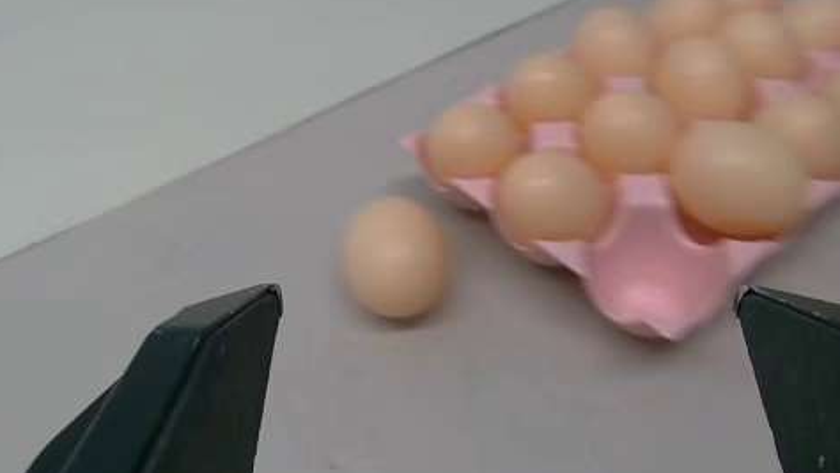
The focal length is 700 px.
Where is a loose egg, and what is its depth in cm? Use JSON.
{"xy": [397, 257], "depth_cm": 23.5}
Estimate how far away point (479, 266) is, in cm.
26.9
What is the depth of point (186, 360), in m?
0.073
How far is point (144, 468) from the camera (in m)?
0.062
